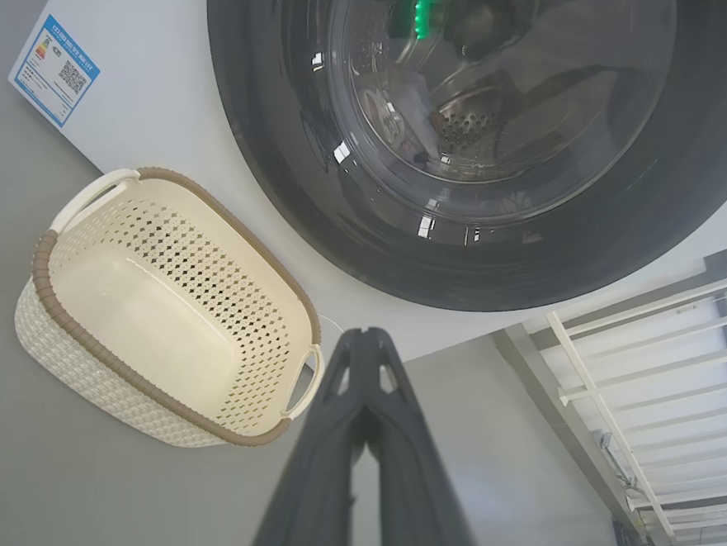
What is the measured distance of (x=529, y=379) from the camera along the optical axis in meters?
1.591

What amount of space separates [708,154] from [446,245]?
9.19 inches

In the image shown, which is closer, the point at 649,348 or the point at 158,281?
the point at 158,281

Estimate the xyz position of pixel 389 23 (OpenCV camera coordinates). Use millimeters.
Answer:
(23, -225, 361)

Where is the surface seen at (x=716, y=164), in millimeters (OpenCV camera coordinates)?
(289, -88, 313)

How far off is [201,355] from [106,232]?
191 millimetres

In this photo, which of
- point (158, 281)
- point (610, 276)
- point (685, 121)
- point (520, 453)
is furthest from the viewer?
point (520, 453)

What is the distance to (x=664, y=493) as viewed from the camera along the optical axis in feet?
6.375

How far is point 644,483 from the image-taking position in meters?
1.913

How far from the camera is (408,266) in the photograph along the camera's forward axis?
43.5 cm

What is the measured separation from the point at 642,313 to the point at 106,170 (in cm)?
163.6

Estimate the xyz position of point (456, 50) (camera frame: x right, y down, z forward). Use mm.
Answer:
(85, -202, 362)

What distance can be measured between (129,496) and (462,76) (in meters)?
0.522

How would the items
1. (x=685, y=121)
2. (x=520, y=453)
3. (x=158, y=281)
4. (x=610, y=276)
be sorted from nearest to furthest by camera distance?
(x=685, y=121) < (x=610, y=276) < (x=158, y=281) < (x=520, y=453)

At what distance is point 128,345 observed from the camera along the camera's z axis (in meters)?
0.471

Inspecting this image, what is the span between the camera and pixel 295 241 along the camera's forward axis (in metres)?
0.503

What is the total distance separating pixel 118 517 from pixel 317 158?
1.300ft

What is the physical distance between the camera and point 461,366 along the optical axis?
1175 millimetres

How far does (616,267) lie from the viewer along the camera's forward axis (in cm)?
37.8

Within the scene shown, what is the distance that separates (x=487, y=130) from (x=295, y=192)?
0.201 m

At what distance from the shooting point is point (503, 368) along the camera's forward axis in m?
1.481

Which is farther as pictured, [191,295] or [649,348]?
[649,348]

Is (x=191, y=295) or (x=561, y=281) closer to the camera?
(x=561, y=281)
